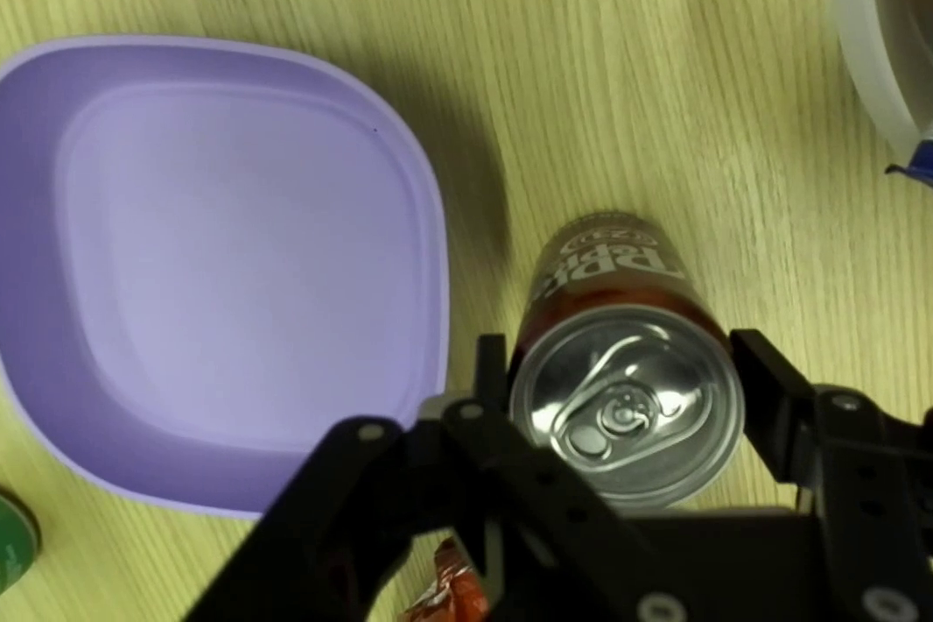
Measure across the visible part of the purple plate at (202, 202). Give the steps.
True span: about 18.5 cm
Edge pixels: (204, 39), (204, 512)
Span in pixels = 512 - 39 = 473 px
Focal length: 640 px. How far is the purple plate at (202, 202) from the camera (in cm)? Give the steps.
Depth = focal length * true span / span in pixels = 640 * 18.5 / 473 = 25.0 cm
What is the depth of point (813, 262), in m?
0.235
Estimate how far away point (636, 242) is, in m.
0.191
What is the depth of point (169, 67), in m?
0.229
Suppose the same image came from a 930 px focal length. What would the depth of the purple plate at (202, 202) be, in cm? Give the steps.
Depth = focal length * true span / span in pixels = 930 * 18.5 / 473 = 36.4 cm
